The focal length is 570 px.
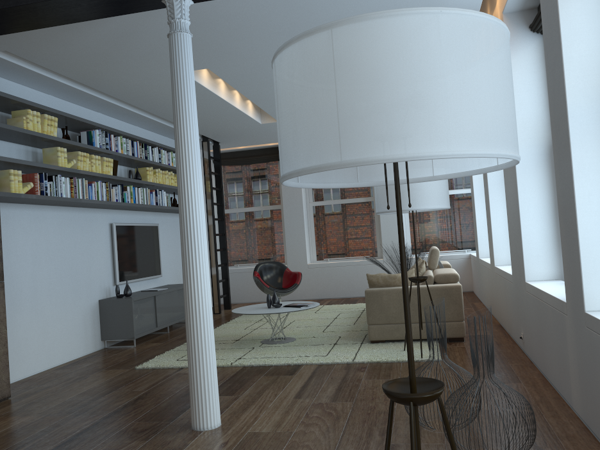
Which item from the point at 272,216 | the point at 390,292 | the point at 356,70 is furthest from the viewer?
the point at 272,216

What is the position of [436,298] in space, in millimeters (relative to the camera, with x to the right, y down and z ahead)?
(1408, 759, 5880)

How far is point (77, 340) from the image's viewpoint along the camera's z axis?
258 inches

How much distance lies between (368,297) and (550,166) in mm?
2240

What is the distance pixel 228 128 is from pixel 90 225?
2919mm

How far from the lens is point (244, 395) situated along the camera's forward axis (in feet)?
14.5

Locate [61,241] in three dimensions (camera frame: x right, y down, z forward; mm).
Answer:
(-2680, 190, 6388)

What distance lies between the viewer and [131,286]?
7.84 m

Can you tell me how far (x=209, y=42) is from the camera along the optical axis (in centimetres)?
509

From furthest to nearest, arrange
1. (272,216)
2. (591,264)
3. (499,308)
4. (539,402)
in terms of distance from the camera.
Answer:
(272,216)
(499,308)
(539,402)
(591,264)

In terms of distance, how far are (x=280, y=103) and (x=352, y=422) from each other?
260 cm

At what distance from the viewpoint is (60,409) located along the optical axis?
4426mm

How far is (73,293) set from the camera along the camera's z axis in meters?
6.54

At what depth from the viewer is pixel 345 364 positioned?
523 cm

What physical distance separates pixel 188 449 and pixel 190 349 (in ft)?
2.05

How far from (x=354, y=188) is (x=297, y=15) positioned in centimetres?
652

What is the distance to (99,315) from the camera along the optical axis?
23.1 feet

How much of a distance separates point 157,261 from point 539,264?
5584 millimetres

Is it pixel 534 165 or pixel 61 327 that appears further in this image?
pixel 61 327

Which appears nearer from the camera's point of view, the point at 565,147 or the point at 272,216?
the point at 565,147

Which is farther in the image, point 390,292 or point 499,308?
point 499,308

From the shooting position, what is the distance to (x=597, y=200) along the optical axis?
10.1 feet

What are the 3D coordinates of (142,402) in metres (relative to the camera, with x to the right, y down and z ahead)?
(-1.23, 1.38, 4.45)
